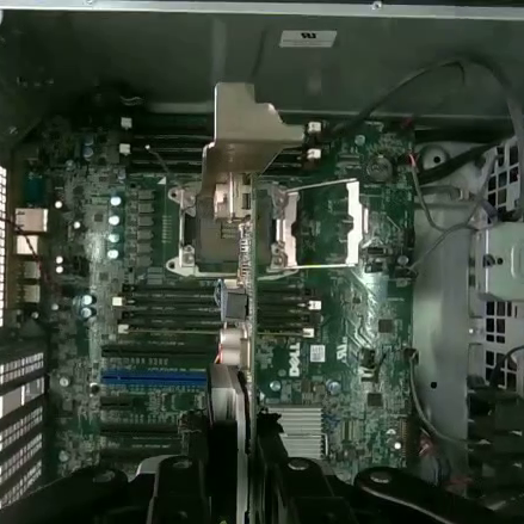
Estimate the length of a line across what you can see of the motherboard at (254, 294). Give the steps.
True size: about 29.9 cm
Edges: (22, 290), (411, 298)
Size in the image = sqrt((411 - 22)^2 + (298 - 290)^2) = 389 px
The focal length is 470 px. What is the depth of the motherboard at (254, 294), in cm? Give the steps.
Distance = focal length * true size / size in the image = 470 * 29.9 / 389 = 36.1 cm
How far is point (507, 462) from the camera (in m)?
0.297
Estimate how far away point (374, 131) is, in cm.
37.0
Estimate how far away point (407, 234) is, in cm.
36.5
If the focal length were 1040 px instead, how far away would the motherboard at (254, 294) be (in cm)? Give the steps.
Distance = focal length * true size / size in the image = 1040 * 29.9 / 389 = 79.9 cm
